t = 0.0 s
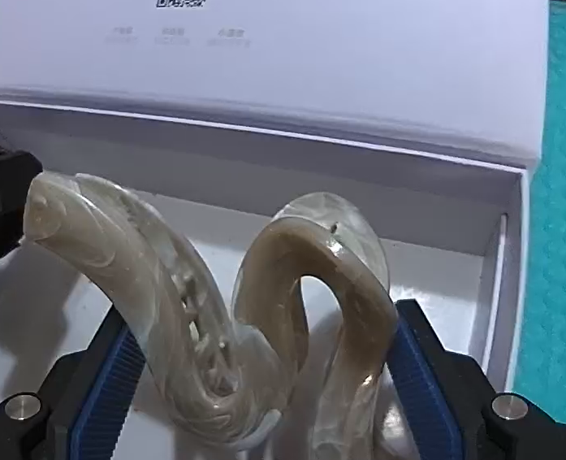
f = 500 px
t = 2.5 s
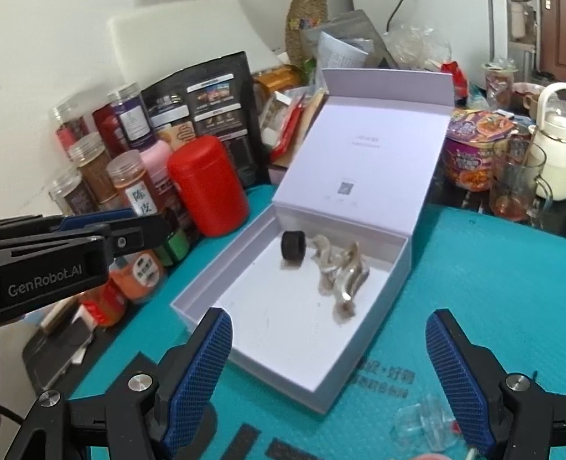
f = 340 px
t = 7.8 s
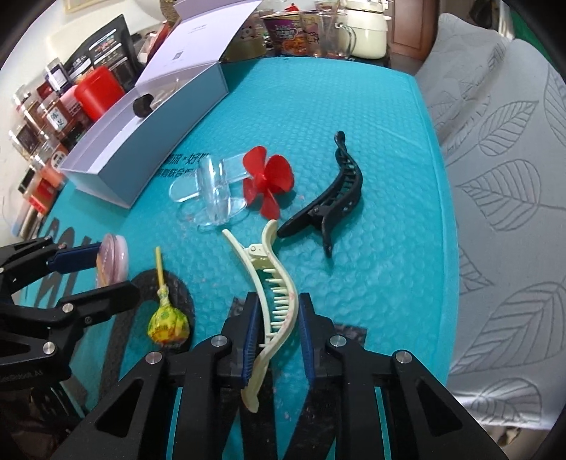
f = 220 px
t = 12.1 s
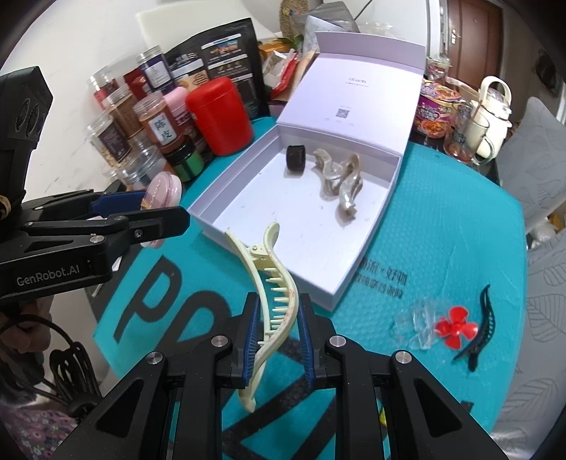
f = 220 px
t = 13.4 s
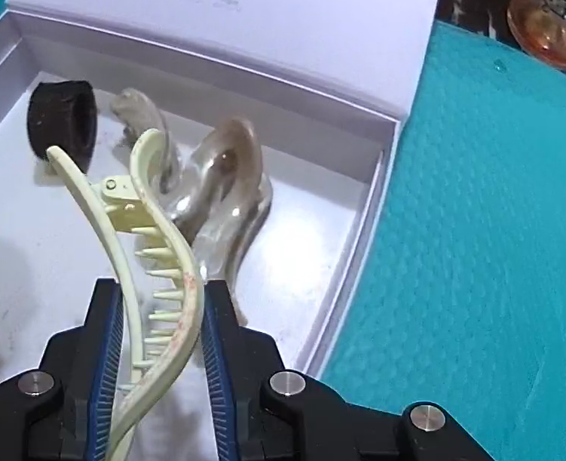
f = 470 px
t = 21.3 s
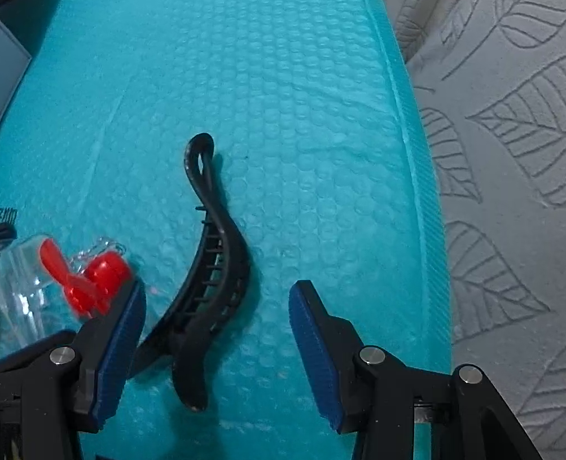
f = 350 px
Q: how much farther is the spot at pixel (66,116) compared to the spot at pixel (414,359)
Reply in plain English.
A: That's about 6.0 centimeters.
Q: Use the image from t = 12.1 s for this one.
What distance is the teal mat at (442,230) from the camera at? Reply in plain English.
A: I'd estimate 24.5 centimeters.
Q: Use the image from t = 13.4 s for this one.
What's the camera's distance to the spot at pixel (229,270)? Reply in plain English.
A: Looks like 19.5 centimeters.
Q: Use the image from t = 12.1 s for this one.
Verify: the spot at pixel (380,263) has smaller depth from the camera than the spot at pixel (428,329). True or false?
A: False.
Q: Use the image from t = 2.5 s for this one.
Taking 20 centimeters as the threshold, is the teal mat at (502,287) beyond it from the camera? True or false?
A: True.
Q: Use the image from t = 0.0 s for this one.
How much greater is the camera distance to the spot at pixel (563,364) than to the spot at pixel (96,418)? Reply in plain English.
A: Around 6.5 centimeters deeper.
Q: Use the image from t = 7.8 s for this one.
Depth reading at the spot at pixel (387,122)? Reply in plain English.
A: Around 17.9 centimeters.
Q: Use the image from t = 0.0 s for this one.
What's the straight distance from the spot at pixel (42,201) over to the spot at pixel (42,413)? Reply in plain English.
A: Straight line: 5.2 centimeters.
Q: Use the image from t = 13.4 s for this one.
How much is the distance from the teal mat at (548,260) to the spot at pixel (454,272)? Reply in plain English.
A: My estimate is 6.1 centimeters.
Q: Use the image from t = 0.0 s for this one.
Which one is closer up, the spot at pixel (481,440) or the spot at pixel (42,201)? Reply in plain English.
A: That's the spot at pixel (481,440).
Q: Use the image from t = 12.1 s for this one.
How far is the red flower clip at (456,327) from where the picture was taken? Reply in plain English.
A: Roughly 16.6 centimeters from the viewpoint.
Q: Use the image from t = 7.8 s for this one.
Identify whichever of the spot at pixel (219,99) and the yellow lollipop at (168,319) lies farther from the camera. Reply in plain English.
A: The spot at pixel (219,99) is further away.
